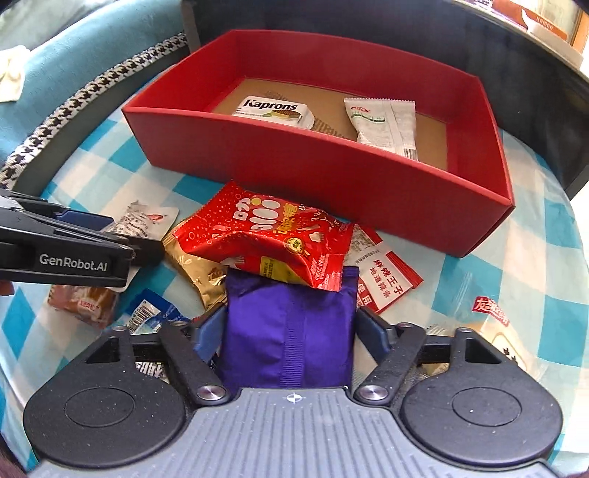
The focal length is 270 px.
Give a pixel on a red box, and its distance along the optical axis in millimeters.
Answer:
[295,162], 162 millimeters

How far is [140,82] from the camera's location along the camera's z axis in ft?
0.991

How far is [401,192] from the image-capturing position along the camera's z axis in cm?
14.9

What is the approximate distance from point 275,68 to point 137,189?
8.25 inches

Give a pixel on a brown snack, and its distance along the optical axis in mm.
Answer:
(85, 298), 146 mm

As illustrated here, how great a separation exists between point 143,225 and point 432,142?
0.268 meters

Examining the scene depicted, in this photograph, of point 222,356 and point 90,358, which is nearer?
point 90,358

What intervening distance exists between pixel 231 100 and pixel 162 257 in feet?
0.654

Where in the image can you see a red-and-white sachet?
(383, 279)

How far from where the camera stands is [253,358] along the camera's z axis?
117 mm

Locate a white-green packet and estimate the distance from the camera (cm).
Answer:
(387, 125), 20.9 cm

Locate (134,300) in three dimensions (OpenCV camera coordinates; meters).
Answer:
(-0.110, 0.036, 0.165)

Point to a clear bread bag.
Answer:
(504, 331)

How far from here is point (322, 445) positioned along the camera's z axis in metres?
0.041

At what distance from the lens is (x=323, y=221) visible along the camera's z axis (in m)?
0.172

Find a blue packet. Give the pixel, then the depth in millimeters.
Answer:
(155, 316), 154 millimeters

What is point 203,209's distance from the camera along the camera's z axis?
0.581ft

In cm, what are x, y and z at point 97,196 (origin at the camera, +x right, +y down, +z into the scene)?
(-19.2, -5.1, 21.5)

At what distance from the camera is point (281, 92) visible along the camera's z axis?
27.3cm

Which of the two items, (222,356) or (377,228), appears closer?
(222,356)

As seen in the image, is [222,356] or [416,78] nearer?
[222,356]

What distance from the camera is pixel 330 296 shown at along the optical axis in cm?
13.0

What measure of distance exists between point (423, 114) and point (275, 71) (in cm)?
17.9
